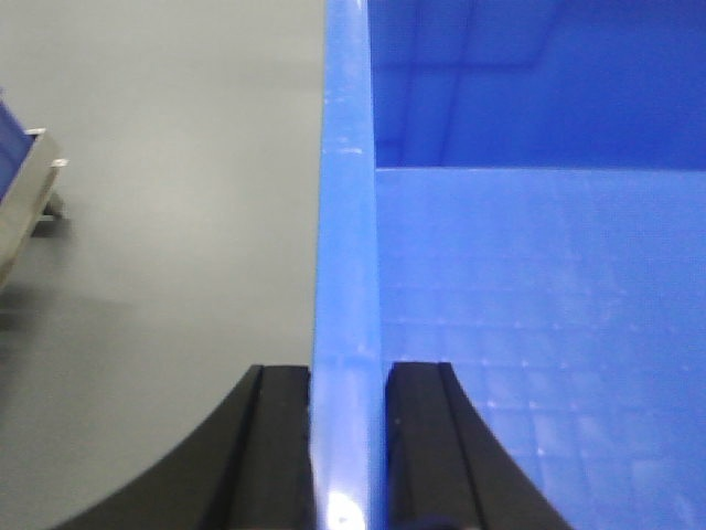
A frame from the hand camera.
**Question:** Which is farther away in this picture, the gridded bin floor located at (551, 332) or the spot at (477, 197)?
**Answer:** the spot at (477, 197)

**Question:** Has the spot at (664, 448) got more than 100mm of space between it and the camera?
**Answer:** yes

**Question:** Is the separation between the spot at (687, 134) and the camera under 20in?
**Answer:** yes

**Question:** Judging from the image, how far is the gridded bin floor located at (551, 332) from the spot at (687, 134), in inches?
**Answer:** around 5.6in

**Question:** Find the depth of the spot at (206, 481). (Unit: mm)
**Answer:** around 75mm

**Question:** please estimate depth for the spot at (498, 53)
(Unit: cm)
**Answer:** around 28.8cm

